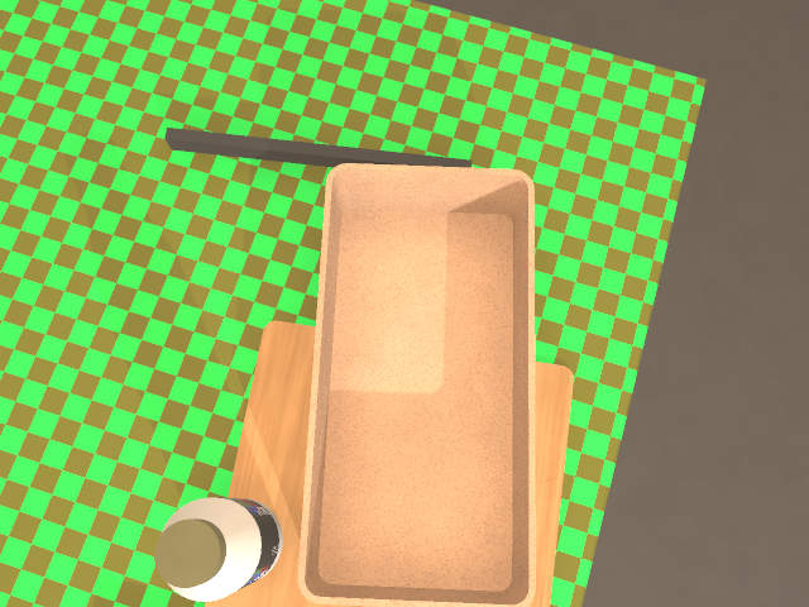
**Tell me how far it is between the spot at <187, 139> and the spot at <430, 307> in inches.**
8

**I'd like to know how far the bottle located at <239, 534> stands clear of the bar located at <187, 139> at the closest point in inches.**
9

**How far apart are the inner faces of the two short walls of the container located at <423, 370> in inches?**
9

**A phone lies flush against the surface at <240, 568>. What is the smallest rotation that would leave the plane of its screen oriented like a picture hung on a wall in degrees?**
27

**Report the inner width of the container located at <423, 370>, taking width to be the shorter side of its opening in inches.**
5

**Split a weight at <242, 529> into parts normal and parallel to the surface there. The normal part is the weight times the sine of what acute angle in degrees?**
27

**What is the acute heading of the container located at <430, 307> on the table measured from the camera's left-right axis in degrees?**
88

